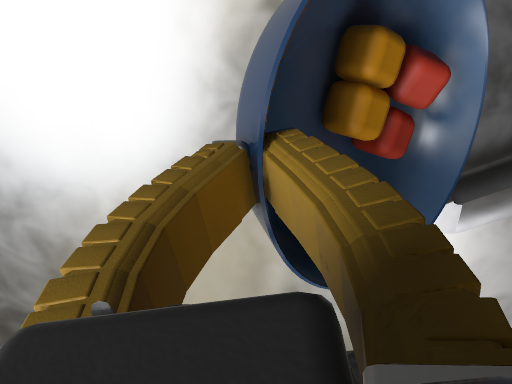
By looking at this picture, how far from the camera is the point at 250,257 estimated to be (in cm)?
51.5

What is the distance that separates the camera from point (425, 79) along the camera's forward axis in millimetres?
221

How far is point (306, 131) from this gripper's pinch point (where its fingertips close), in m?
0.071

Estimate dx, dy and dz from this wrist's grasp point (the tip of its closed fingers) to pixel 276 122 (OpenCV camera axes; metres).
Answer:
(0.011, -0.027, 0.044)

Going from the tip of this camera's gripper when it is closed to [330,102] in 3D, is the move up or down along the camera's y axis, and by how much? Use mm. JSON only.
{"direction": "up", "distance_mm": 40}

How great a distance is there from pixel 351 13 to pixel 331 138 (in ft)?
0.233

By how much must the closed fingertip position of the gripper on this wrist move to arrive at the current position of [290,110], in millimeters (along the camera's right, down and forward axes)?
(19, -34, 47)

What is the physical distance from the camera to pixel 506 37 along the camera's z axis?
1.229ft

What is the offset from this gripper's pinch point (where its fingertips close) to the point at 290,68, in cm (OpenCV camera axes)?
(1.8, -5.4, 3.8)

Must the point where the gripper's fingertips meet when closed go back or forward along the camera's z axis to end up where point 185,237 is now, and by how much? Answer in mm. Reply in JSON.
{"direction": "back", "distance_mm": 45}

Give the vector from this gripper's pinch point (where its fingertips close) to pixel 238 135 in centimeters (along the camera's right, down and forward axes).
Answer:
(-0.8, -1.4, 0.4)

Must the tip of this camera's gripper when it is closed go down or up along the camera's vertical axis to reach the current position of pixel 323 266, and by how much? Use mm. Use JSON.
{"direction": "down", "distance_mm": 33}

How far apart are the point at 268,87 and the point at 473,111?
0.174 meters

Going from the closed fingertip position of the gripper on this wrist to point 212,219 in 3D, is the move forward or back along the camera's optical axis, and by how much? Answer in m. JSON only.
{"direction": "back", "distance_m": 0.030}

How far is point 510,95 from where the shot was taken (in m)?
0.402

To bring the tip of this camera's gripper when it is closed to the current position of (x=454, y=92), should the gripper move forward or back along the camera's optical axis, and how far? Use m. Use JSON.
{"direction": "forward", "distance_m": 0.084}

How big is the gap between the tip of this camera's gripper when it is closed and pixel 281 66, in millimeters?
65

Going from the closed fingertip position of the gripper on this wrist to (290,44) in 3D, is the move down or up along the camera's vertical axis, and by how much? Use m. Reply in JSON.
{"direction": "up", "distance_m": 0.064}

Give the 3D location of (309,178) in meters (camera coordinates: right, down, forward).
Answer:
(0.017, -0.004, 0.122)
